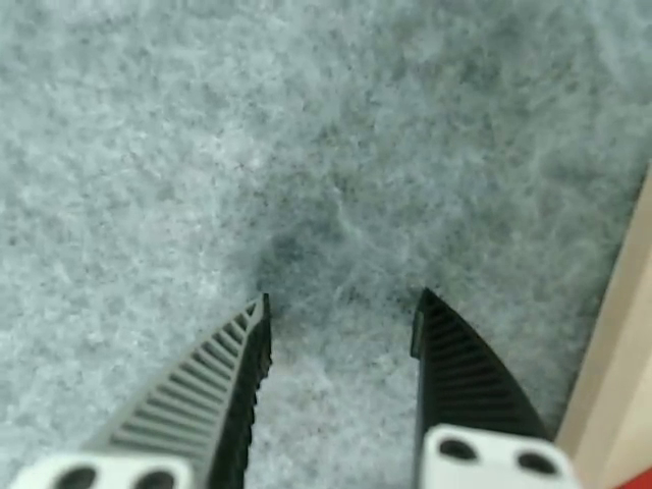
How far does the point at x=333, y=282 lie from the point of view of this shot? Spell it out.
One hundred eleven millimetres

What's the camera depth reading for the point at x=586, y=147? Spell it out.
One hundred three millimetres

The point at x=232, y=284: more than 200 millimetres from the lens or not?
No

